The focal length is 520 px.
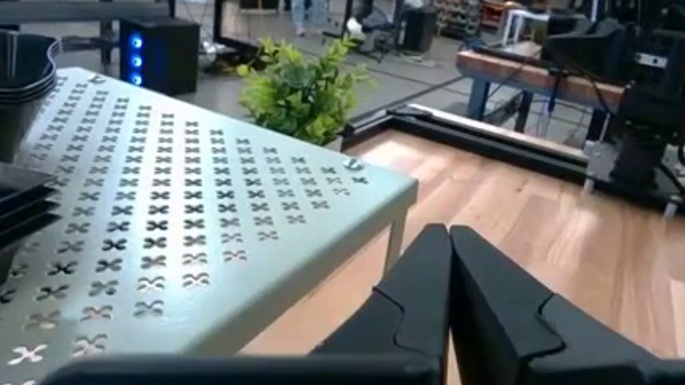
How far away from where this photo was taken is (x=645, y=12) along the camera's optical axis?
0.50 m

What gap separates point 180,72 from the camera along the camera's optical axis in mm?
3731

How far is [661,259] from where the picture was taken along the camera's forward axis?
483 millimetres

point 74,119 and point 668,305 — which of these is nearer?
point 74,119

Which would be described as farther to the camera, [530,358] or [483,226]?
[483,226]

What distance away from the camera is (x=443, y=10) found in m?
4.49

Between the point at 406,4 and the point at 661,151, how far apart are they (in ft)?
13.92

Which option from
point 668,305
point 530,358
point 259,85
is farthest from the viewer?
point 259,85

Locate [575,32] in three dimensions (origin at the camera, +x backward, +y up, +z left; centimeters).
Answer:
(-52.3, 17.2, -25.0)

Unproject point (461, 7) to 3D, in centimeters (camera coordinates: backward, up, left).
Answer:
(-442.2, 164.1, -105.0)

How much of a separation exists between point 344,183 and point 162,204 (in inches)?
2.56

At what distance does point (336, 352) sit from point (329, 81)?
0.43 metres

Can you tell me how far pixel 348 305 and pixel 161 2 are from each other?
377.8 cm

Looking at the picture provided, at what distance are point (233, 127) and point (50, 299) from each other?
132mm

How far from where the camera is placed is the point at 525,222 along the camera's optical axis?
20.69 inches

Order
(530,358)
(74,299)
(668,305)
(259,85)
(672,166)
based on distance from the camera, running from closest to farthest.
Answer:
(530,358), (74,299), (668,305), (259,85), (672,166)

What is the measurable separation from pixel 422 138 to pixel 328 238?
583 mm

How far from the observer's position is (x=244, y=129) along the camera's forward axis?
0.25 meters

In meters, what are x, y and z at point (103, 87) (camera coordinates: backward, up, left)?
(-0.273, 0.053, 0.118)

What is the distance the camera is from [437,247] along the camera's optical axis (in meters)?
0.09

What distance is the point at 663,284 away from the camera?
0.44 meters

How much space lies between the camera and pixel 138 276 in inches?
5.39

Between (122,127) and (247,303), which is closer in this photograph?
(247,303)
